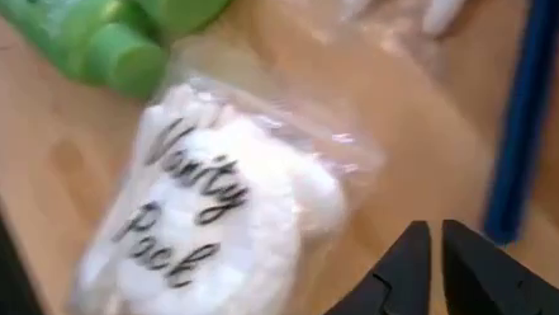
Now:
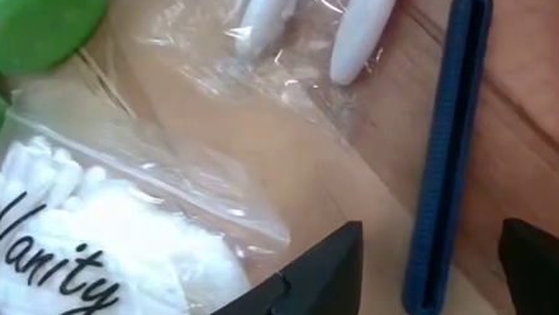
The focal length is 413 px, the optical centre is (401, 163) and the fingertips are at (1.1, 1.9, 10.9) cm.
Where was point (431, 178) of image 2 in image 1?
[513, 116]
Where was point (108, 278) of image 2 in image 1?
[238, 184]
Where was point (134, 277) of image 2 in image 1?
[259, 182]
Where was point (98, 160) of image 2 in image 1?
[231, 98]
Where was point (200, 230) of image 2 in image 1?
[310, 154]
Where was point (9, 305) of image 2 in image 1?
[167, 203]
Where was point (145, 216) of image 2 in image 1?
[265, 141]
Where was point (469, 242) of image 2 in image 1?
[547, 175]
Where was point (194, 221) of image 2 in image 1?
[304, 148]
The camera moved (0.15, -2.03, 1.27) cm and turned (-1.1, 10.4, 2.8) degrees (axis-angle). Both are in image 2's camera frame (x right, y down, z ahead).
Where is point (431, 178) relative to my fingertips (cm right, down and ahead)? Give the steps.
Same point in image 1: (513, 116)
Lens distortion: small
Corrected for the turn = (513, 116) rotated by (1.1, -10.4, -2.8) degrees = (433, 106)
Disparity in y = 106 − 178 = -72 px
Pixels from centre = 106 − 163 = -57 px
Depth = (focal length × move down − pixels from centre × move ahead) ÷ disparity = (413 × (-2.03) − (-57) × 1.27) ÷ (-72) = (-838.39 − (-72.39)) ÷ (-72) = -766 ÷ (-72) = 10.6 cm
Right of the camera = (x − centre x) × depth ÷ focal length = (431 − 401) × 10.6 ÷ 413 = 0.8 cm
Down from the camera = (y − centre y) × depth ÷ focal length = (178 − 163) × 10.6 ÷ 413 = 0.4 cm
From the fingertips = (right, down, depth) − fingertips = (0.8, 0.4, 10.6) − (1.1, 1.9, 10.9) = (-0.3, -1.5, -0.3) cm
Between the fingers? maybe
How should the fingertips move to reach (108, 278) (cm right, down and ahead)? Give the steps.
Same point in image 1: (238, 184)
Lens distortion: small
Corrected for the turn = (238, 184) rotated by (1.1, -10.4, -2.8) degrees = (145, 188)
Disparity in y = 188 − 278 = -90 px
Pixels from centre = 188 − 163 = 25 px
Depth = (focal length × move down − pixels from centre × move ahead) ÷ disparity = (413 × (-2.03) − 25 × 1.27) ÷ (-90) = (-838.39 − 31.75) ÷ (-90) = -870.14 ÷ (-90) = 9.7 cm
Right of the camera = (x − centre x) × depth ÷ focal length = (108 − 401) × 9.7 ÷ 413 = -6.9 cm
Down from the camera = (y − centre y) × depth ÷ focal length = (278 − 163) × 9.7 ÷ 413 = 2.7 cm
From the fingertips = (right, down, depth) − fingertips = (-6.9, 2.7, 9.7) − (1.1, 1.9, 10.9) = (-8.0, 0.8, -1.2) cm
Between the fingers? no
